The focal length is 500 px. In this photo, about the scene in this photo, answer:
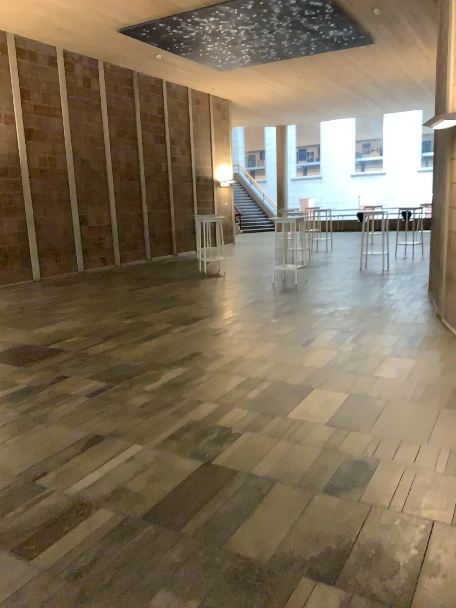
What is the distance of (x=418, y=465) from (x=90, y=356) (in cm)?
322

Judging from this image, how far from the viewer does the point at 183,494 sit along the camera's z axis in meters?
2.63

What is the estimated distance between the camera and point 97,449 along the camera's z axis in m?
3.13

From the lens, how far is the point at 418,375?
4.19 metres

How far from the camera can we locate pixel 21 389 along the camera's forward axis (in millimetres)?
4148

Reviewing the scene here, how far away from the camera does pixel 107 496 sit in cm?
262

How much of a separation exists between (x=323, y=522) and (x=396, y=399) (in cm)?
163

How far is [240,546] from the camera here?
221cm

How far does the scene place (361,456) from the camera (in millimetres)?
2951

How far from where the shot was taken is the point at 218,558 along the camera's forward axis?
2145 mm

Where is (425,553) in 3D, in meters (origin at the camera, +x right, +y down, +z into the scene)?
(0.83, 1.06, 2.13)

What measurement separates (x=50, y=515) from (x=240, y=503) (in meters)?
0.94

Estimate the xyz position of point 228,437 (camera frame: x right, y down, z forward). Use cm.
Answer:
(-1, 87, 325)

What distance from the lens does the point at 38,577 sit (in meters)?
2.09

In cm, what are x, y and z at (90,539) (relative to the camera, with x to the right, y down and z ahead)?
(-63, 108, 229)

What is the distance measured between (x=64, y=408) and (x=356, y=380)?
232 centimetres

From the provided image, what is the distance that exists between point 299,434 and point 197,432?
67cm
